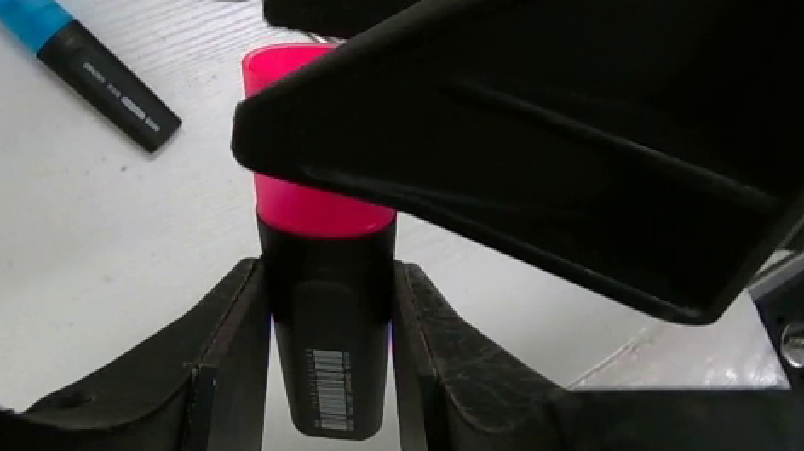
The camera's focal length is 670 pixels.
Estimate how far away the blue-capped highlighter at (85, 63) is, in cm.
32.8
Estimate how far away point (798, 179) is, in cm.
8.8
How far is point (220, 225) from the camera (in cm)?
34.9
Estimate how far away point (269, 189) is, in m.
0.127
